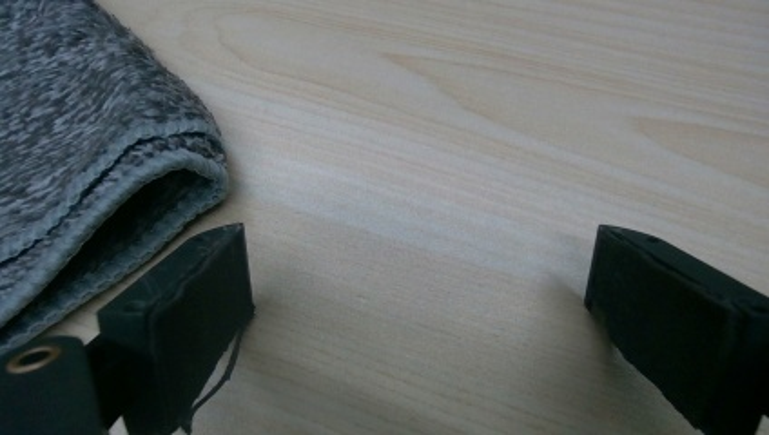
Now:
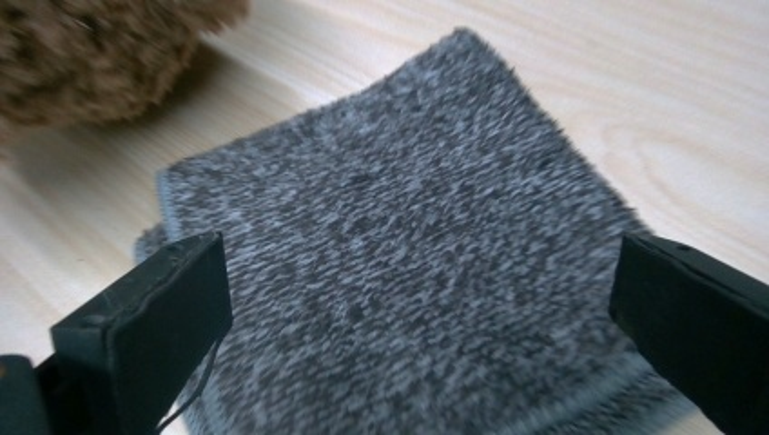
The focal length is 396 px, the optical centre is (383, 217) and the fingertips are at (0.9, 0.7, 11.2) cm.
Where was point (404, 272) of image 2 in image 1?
out of view
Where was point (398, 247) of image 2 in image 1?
out of view
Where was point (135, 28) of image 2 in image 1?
out of view
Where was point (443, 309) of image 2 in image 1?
out of view
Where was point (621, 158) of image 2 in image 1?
[196, 34]
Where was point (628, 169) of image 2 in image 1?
[202, 41]
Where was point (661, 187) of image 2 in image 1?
[231, 49]
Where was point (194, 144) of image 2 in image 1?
out of view
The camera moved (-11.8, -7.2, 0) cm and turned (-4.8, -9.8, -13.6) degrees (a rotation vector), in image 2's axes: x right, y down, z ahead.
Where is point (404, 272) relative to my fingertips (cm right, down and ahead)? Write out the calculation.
In image 1: out of view, so can't triangulate
Depth: about 13.7 cm
Right of the camera = (x - centre x) * depth / focal length = (404 - 383) * 13.7 / 396 = 0.7 cm
Down from the camera = (y - centre y) * depth / focal length = (272 - 217) * 13.7 / 396 = 1.9 cm
From the fingertips = (right, down, depth) - fingertips = (0.7, 1.9, 13.7) - (0.9, 0.7, 11.2) = (-0.2, 1.2, 2.5) cm
Between the fingers? no
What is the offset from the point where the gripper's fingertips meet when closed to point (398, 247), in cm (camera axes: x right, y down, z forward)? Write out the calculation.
In image 1: out of view, so can't triangulate
Depth: about 14.1 cm
Right of the camera = (x - centre x) * depth / focal length = (398 - 383) * 14.1 / 396 = 0.5 cm
Down from the camera = (y - centre y) * depth / focal length = (247 - 217) * 14.1 / 396 = 1.1 cm
From the fingertips = (right, down, depth) - fingertips = (0.5, 1.1, 14.1) - (0.9, 0.7, 11.2) = (-0.4, 0.4, 2.9) cm
Between the fingers? no
